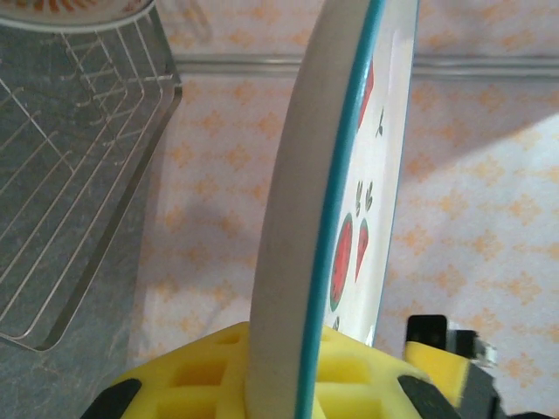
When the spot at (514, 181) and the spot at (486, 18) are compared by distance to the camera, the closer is the spot at (486, 18).
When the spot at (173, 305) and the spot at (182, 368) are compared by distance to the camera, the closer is the spot at (182, 368).
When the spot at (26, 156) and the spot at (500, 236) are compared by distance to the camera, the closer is the spot at (26, 156).
